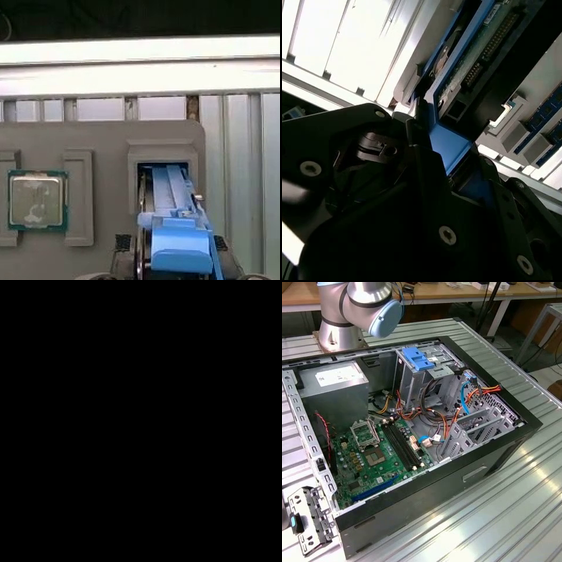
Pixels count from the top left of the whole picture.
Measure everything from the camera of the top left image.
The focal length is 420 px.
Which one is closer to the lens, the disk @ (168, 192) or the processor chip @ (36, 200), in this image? disk
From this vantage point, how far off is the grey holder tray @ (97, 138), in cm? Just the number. 26.7
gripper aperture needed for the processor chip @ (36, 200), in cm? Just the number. 3.6
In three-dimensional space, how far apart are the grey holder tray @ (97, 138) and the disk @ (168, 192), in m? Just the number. 0.090
